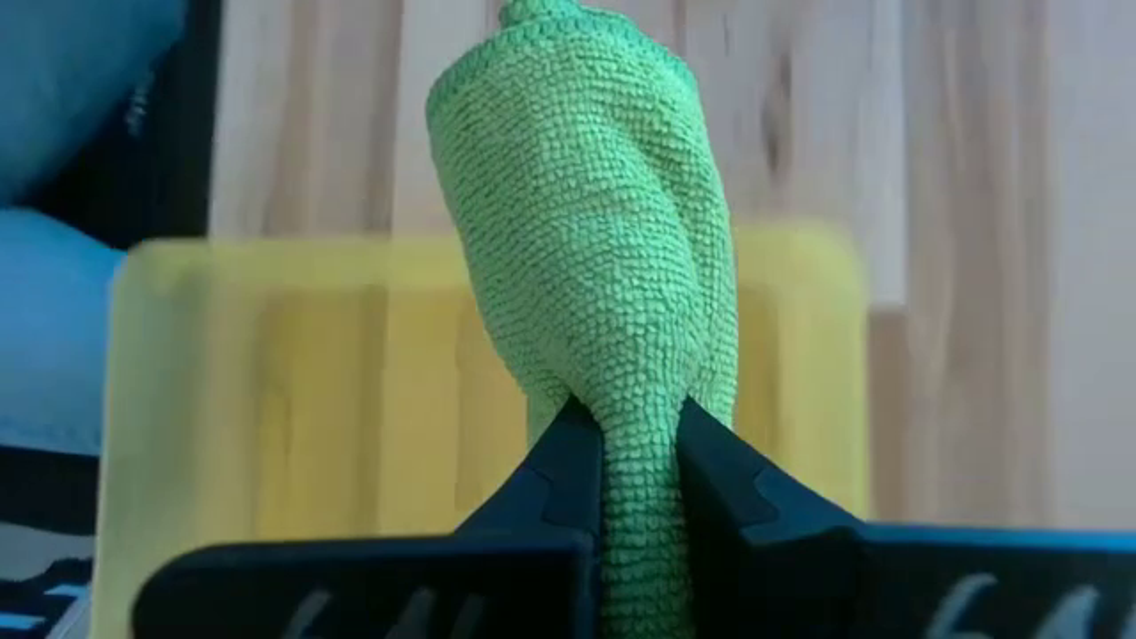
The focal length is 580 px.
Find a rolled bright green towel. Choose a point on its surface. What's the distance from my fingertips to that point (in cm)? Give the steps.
Where the fingertips would meet: pixel (626, 420), depth ≈ 10.9 cm
Rolled bright green towel: pixel (595, 231), depth ≈ 9.9 cm
Ahead = object depth − fingertip depth = 9.9 − 10.9 = -1.0 cm
Right of the fingertips ≈ -0.6 cm
Down from the fingertips ≈ -3.4 cm
Straight-line distance = √(ahead² + right² + down²) = √((-1.0)² + (-0.6)² + (-3.4)²) = 3.6 cm
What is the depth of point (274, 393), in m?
0.257
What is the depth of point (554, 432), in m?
0.086
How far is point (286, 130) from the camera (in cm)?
27.0
